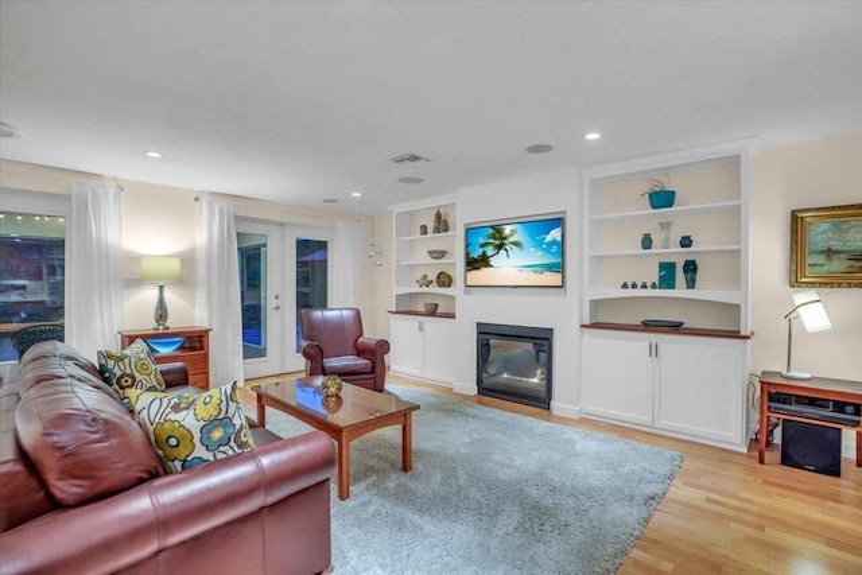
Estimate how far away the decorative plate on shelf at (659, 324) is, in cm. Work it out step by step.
Endpoints: (640, 322), (683, 324)
Actual span: about 36.4 cm
Span in the image = sqrt((683 - 640)^2 + (324 - 322)^2) = 43 px
Focal length: about 420 px
Depth = focal length * actual span / span in the image = 420 * 36.4 / 43 = 355.5 cm
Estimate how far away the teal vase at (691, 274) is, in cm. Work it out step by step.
Endpoints: (690, 259), (690, 289)
Actual span: about 25.1 cm
Span in the image = 289 - 259 = 30 px
Depth = focal length * actual span / span in the image = 420 * 25.1 / 30 = 351.4 cm
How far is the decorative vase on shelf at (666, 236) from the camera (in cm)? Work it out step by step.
Endpoints: (665, 221), (665, 248)
Actual span: about 23.7 cm
Span in the image = 248 - 221 = 27 px
Depth = focal length * actual span / span in the image = 420 * 23.7 / 27 = 368.7 cm
